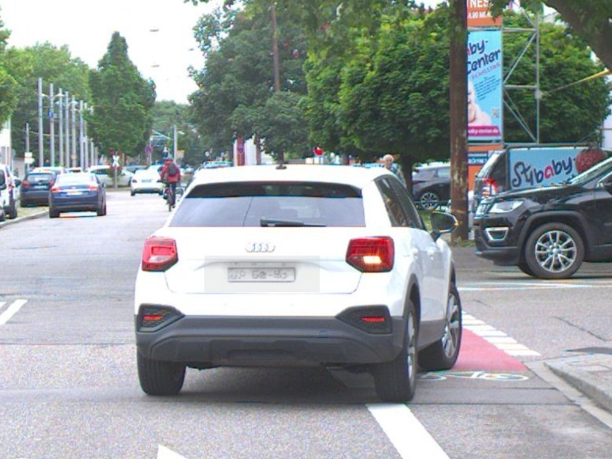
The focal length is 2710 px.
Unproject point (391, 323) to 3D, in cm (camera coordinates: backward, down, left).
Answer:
(-1653, 57, -52)

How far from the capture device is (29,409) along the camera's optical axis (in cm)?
1719

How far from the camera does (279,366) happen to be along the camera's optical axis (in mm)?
16767

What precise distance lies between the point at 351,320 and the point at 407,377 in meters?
0.61

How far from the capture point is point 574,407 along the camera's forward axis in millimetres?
17598

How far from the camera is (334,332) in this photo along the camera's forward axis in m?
16.6

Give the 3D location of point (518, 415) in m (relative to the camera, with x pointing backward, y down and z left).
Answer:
(-17.06, 1.15, -1.33)

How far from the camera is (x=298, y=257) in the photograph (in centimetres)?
1665

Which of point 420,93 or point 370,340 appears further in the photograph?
point 420,93

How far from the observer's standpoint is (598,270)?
32661mm

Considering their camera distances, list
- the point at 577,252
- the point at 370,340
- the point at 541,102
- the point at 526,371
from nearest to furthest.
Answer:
the point at 370,340 < the point at 526,371 < the point at 577,252 < the point at 541,102

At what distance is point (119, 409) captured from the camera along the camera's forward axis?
17.1 meters

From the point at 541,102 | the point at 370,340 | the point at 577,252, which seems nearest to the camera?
the point at 370,340

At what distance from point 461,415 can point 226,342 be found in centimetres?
158

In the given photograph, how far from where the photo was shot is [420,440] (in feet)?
51.2

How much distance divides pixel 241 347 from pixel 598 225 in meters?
16.6

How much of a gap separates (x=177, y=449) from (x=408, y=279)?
2398 millimetres

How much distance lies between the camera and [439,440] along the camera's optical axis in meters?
15.6

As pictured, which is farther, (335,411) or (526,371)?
(526,371)

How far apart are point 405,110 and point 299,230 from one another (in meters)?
47.6

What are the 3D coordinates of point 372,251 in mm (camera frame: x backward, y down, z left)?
(-16755, 134, -408)

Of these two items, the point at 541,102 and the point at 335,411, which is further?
the point at 541,102

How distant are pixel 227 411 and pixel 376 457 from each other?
8.41 ft
